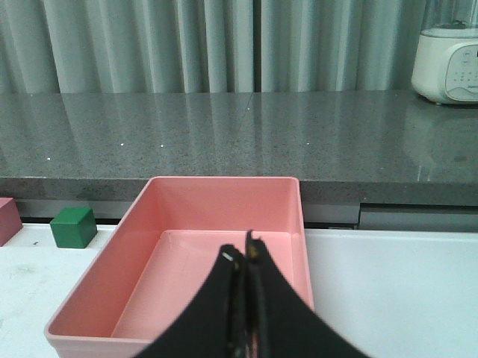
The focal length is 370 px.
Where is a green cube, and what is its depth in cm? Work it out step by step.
Position in the image: (73, 227)
Edges: (73, 207), (73, 247)
Apparent size = 247 - 207 = 40 px
True size ≈ 6.6 cm
Depth = focal length · true size / apparent size = 370 · 6.6 / 40 = 61.0 cm
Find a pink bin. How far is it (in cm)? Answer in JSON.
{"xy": [138, 285], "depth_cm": 51.3}
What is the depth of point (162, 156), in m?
0.71
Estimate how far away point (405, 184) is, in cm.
57.7
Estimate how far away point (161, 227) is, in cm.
62.4
